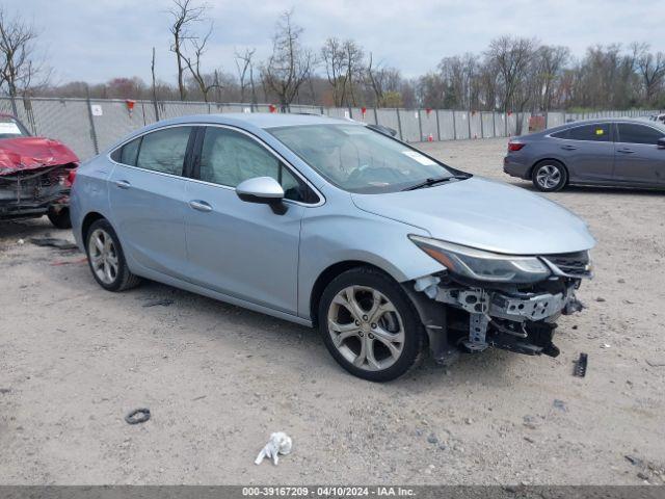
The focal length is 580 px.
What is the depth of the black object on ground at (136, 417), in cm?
330.3
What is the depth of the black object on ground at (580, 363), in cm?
377.3
